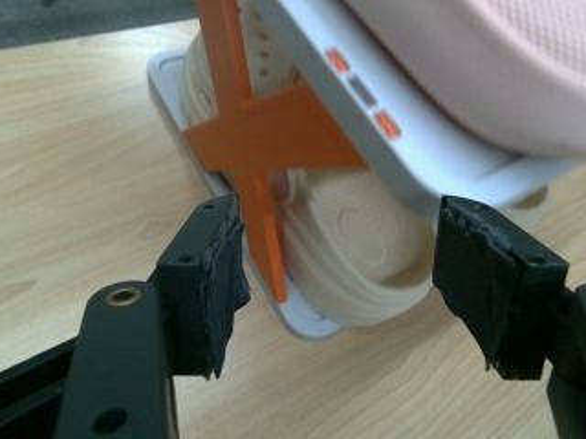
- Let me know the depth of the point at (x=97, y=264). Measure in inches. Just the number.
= 9.7
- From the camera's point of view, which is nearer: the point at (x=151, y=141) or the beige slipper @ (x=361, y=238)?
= beige slipper @ (x=361, y=238)
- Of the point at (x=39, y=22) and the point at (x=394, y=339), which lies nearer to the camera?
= point at (x=394, y=339)
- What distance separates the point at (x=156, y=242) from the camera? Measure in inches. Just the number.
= 10.2
